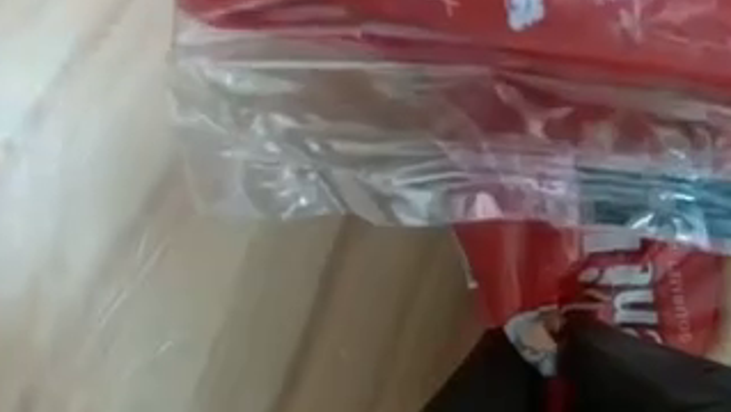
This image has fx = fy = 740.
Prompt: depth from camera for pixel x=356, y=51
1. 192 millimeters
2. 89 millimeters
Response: 2

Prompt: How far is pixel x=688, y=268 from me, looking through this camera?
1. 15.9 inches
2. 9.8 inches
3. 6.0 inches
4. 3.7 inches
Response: 4

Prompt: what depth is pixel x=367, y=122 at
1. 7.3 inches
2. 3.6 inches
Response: 2

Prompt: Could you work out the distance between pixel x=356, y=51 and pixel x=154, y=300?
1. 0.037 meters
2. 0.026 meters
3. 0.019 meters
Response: 1

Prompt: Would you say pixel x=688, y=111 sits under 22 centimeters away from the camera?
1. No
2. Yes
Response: 2

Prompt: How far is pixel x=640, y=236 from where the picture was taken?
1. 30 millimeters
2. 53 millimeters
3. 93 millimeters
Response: 3

